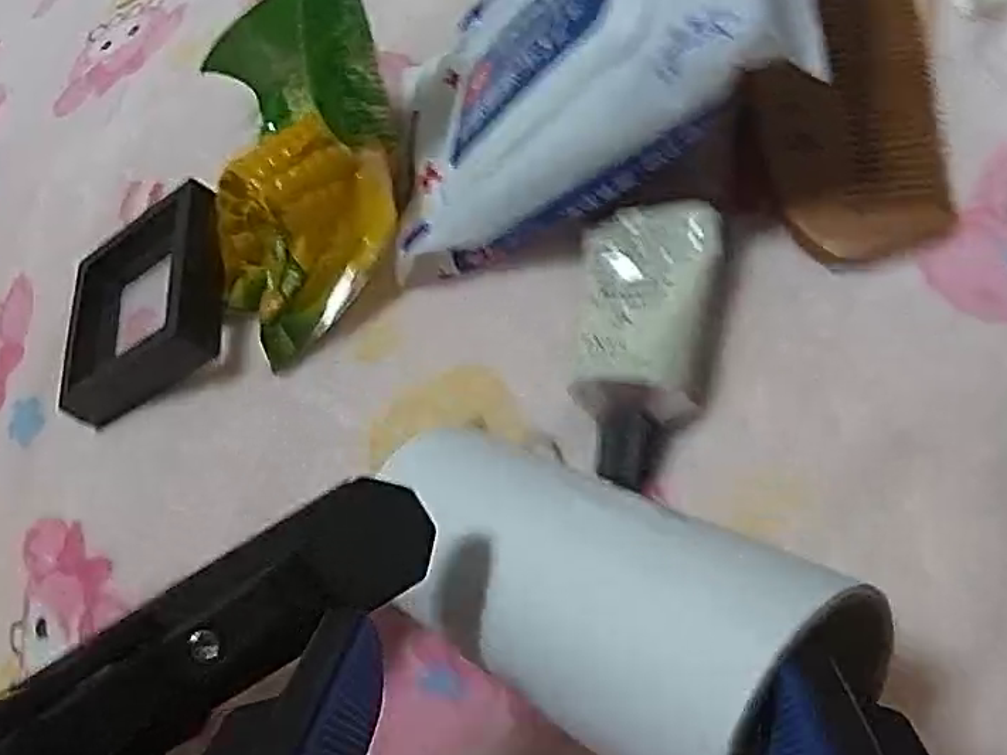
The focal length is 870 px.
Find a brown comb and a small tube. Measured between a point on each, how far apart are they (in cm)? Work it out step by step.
Brown comb: pixel (853, 149), depth ≈ 20.0 cm
Small tube: pixel (656, 258), depth ≈ 20.5 cm
Offset across the image ≈ 5.7 cm
Depth offset = 20.5 - 20.0 = 0.5 cm
Straight-line distance = √(offset across the image² + depth offset²) = √(5.7² + 0.5²) = 5.7 cm
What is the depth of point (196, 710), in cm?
11.2
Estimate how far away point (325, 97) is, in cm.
23.8
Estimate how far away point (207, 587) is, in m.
0.12
